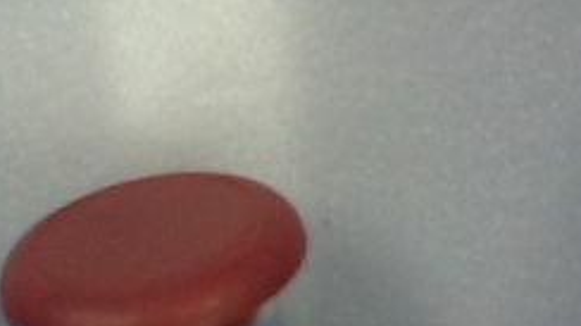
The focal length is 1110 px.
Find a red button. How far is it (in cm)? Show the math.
Pixel: (153, 272)
Endpoints: (3, 296), (304, 246)
Apparent size = √((304 - 3)² + (296 - 246)²) = 305 px
Actual size ≈ 3.8 cm
Distance = focal length × actual size / apparent size = 1110 × 3.8 / 305 = 13.8 cm
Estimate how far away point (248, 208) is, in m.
0.14
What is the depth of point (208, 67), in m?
0.15
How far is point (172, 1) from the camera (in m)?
0.15
